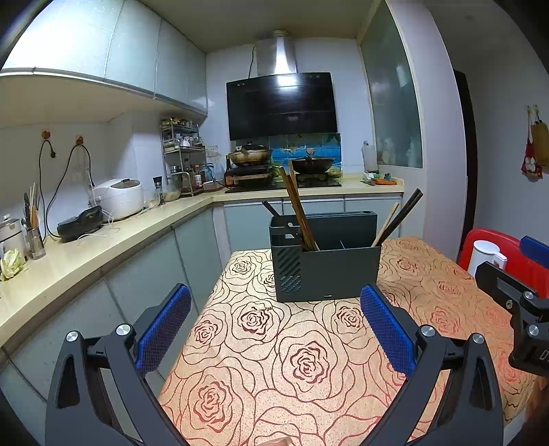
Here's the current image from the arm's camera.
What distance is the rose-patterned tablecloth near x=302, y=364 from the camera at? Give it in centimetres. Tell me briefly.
About 26.2 cm.
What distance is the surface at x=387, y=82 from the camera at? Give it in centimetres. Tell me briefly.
About 102.1 cm.
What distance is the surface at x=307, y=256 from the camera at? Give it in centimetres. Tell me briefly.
About 37.7 cm.
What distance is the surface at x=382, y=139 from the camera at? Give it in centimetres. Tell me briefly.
About 136.3 cm.
